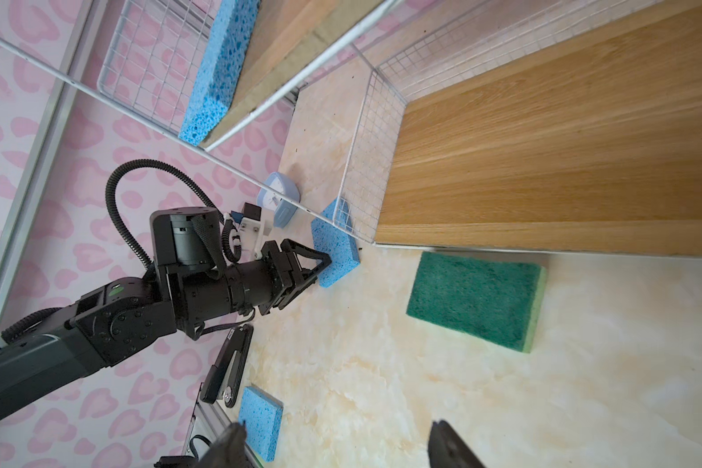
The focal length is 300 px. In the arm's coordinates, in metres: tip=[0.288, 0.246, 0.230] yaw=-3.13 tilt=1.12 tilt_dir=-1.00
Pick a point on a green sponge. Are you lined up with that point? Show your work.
Green sponge: pixel (478, 297)
Spot straight below the gripper: (549, 420)
Gap right in the picture ~ -0.028 m
Gap up in the picture ~ 0.095 m
Picture right, in the arm's axes = (cos(yaw), sin(yaw)) = (cos(-3.13), sin(-3.13)) = (-1.000, -0.012)
Picture up, in the arm's axes = (-sin(yaw), cos(yaw)) = (0.012, -1.000)
Move = gap right * picture right + gap up * picture up = -0.028 * (-1.000, -0.012) + 0.095 * (0.012, -1.000) = (0.029, -0.095) m
Goal = tip + move = (0.288, 0.246) + (0.029, -0.095) = (0.317, 0.151) m
Length of the move = sqrt(0.029**2 + (-0.095)**2) = 0.099 m
Lined up (within 0.02 m)? 0.099 >= 0.02, so no
